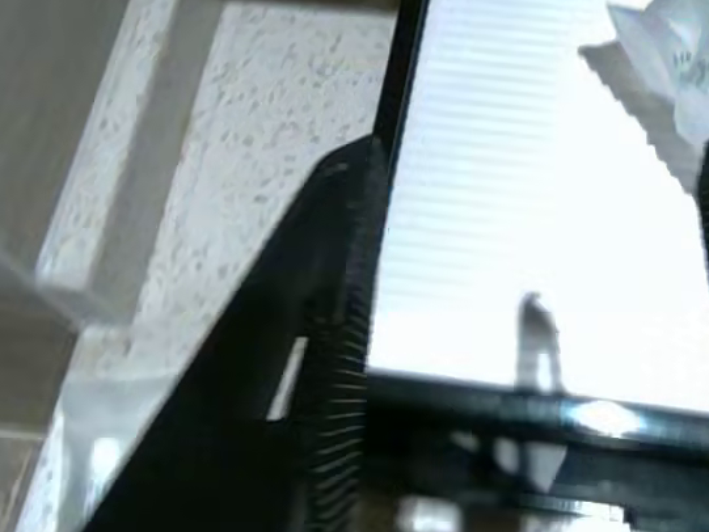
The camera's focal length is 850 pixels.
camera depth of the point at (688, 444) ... 21.2 cm
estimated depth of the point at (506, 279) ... 23.5 cm
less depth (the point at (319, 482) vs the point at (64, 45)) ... the point at (319, 482)
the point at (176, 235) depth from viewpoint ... 32.9 cm
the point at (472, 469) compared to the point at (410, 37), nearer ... the point at (472, 469)
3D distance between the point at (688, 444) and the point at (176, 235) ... 20.0 cm
